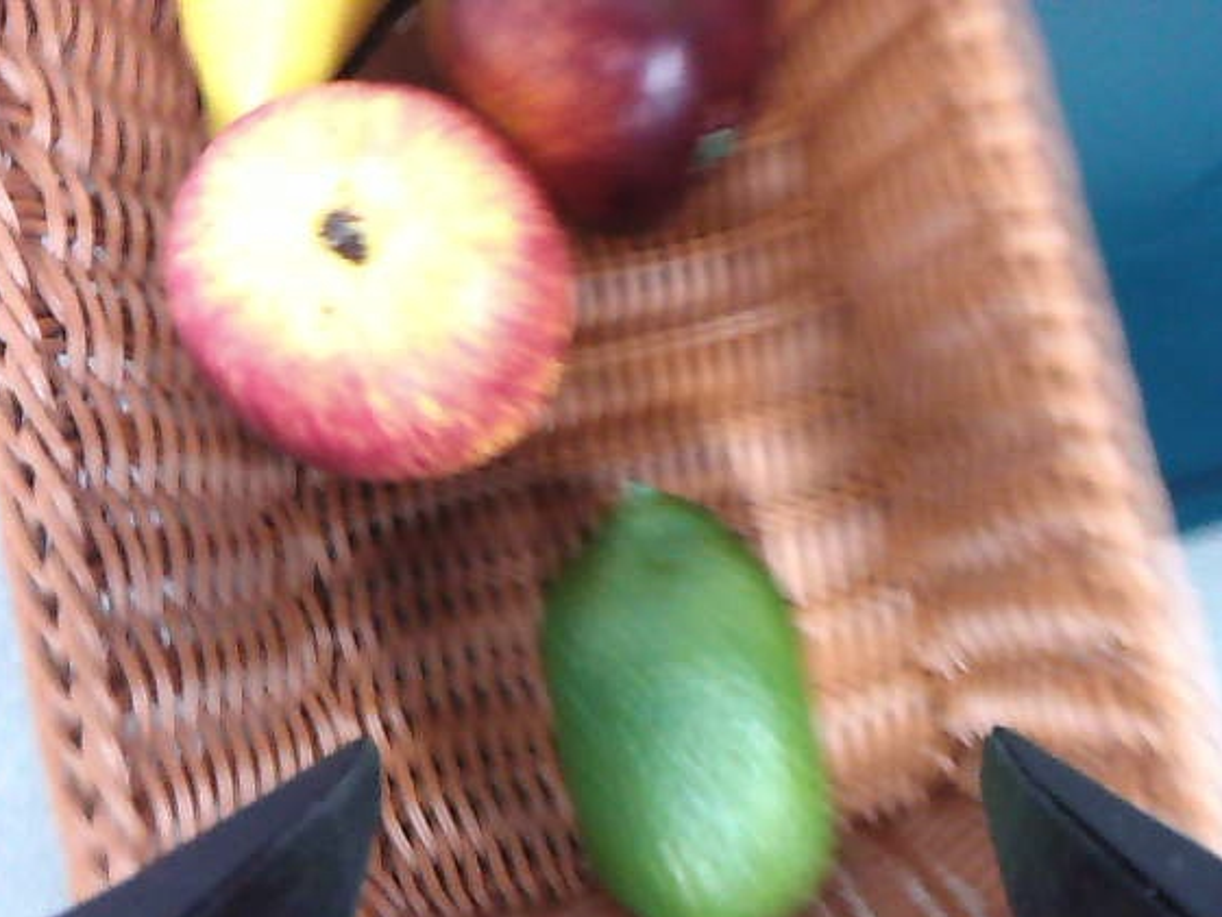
<question>Determine the physical width of the red apple located at (367, 279). In m, please.</question>
<answer>Somewhere near 0.063 m.</answer>
<question>The wicker basket located at (996, 543) or the avocado located at (687, 752), which one's closer?</question>
<answer>I'd say the avocado.</answer>
<question>Not the pixel distance, the real one: how far is the dark plum located at (604, 86) from the avocado located at (687, 752), in m?</question>
<answer>They're about 0.120 m apart.</answer>
<question>camera to the red apple located at (367, 279) distance pls
In m, please.</question>
<answer>I'd estimate 0.159 m.</answer>
